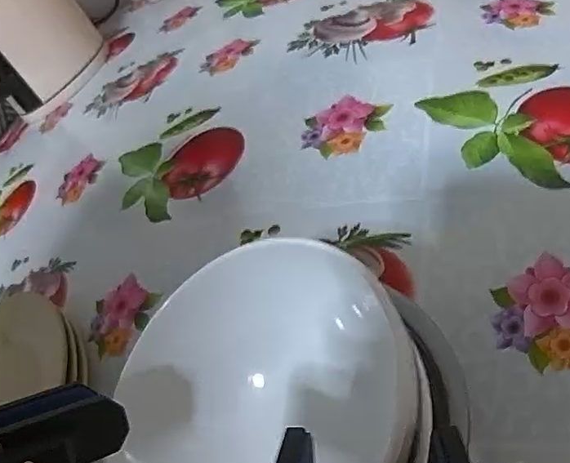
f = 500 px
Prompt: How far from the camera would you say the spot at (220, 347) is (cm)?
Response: 17.5

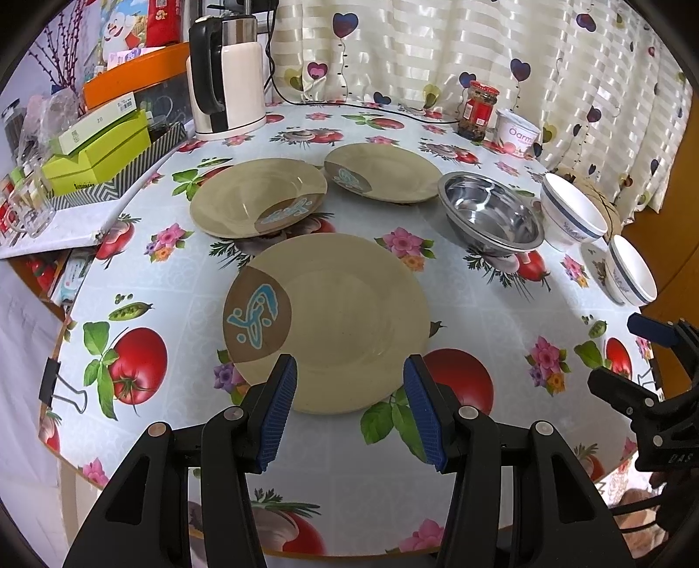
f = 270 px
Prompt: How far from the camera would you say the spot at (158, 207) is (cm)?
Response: 26.8

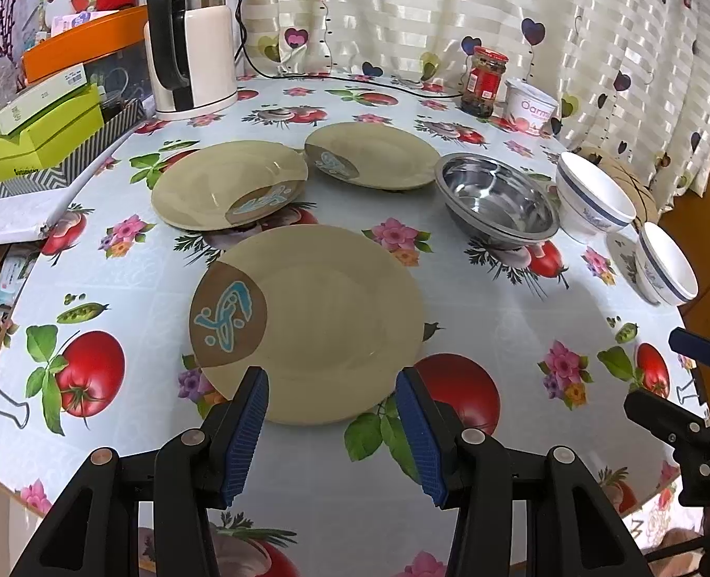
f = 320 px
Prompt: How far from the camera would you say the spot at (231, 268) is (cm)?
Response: 21.3

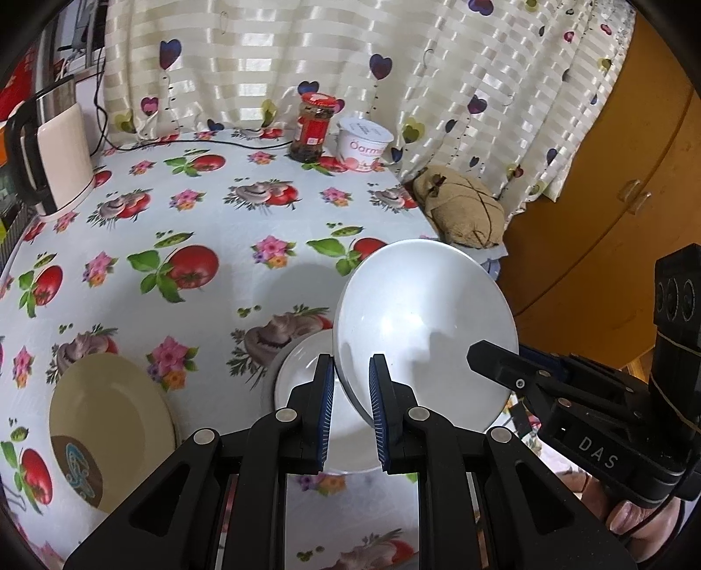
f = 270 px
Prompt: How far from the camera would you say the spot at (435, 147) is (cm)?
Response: 63.1

